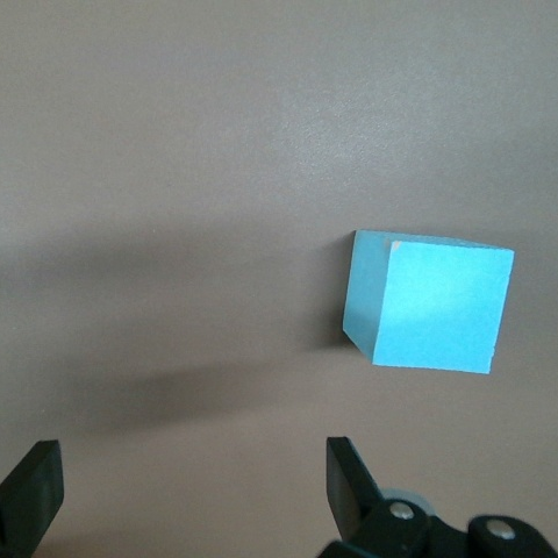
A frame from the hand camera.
The approach-axis offset between the TCP and the light blue block located at (x=431, y=303) is 51 mm.
Aiming the tool tip at the light blue block located at (x=431, y=303) without moving forward requires 109 mm to the right and 43 mm up.
